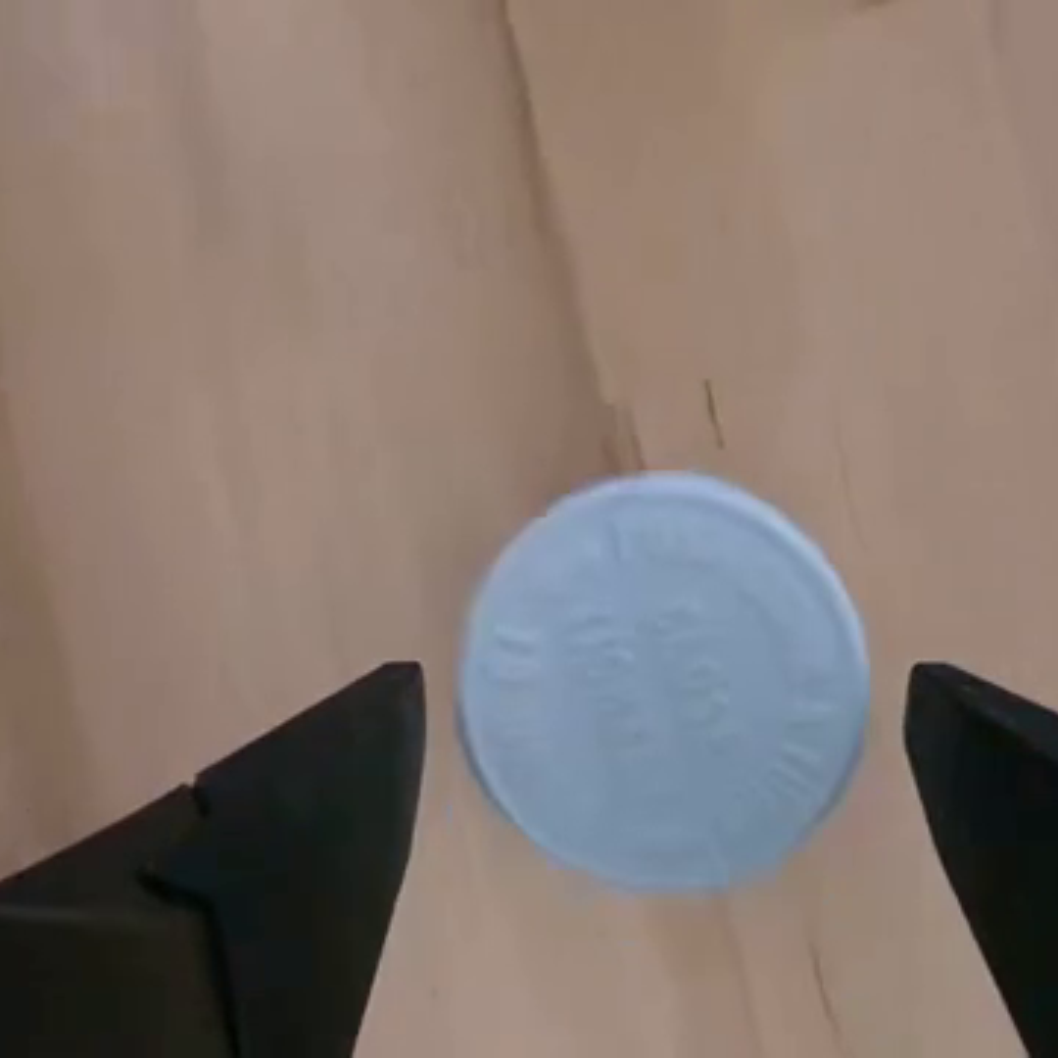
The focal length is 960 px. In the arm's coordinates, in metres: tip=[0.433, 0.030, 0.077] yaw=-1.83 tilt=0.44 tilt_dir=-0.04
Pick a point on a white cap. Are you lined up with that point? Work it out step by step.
White cap: at (665, 683)
Where the gripper would land: (678, 695)
Gap right in the image ~ -0.001 m
Gap up in the image ~ 0.002 m
Image right, in the arm's axes = (cos(yaw), sin(yaw)) = (cos(-1.83), sin(-1.83)) = (-0.256, -0.967)
Image up, in the arm's axes = (-sin(yaw), cos(yaw)) = (0.967, -0.256)
Move = gap right * image right + gap up * image up = -0.001 * (-0.256, -0.967) + 0.002 * (0.967, -0.256) = (0.002, 0.000) m
New position = tip + move = (0.433, 0.030) + (0.002, 0.000) = (0.435, 0.030) m
Distance to move = sqrt(0.002**2 + 0.000**2) = 0.002 m
Lined up (within 0.02 m)? 0.002 < 0.02, so yes
